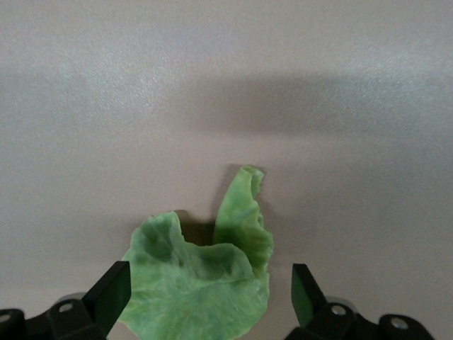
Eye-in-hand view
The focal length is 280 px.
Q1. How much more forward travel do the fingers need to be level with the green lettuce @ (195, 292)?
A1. About 1.0 in along the axis.

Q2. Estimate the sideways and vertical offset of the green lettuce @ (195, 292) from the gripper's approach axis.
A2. Go 0.5 in left and 0.9 in down.

